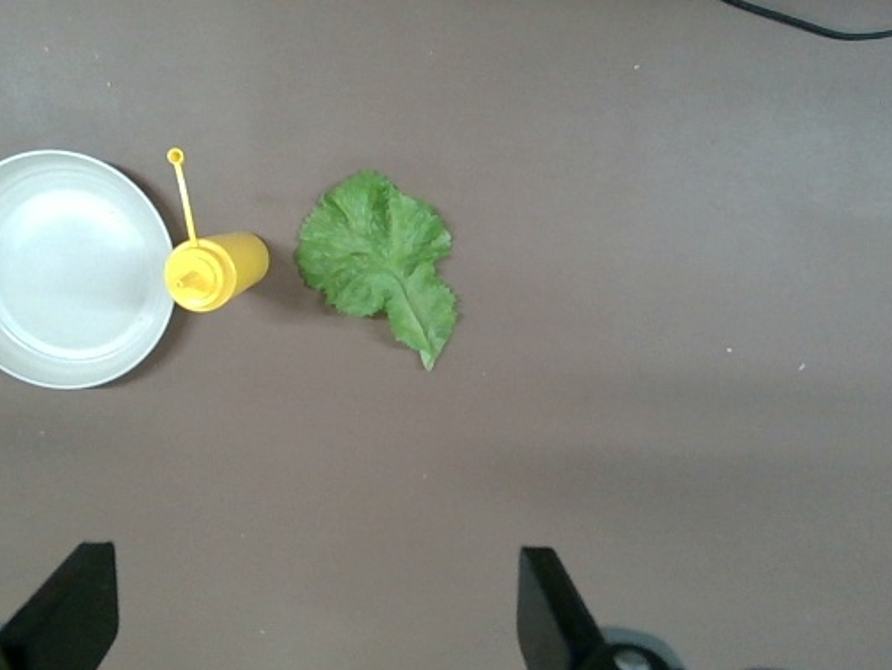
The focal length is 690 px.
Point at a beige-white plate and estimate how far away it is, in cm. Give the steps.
Location: (57, 267)
Endpoints: (56, 150), (56, 388)
Size in pixels = 388 − 150 = 238 px
Real size ≈ 19.9 cm
Depth = focal length × real size / size in pixels = 690 × 19.9 / 238 = 57.7 cm
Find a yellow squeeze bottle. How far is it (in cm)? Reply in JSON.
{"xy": [215, 267], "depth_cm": 43.5}
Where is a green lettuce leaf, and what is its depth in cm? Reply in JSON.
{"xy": [381, 260], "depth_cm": 57.0}
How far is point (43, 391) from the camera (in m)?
0.609
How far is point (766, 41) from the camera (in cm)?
55.0
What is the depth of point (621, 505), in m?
0.608
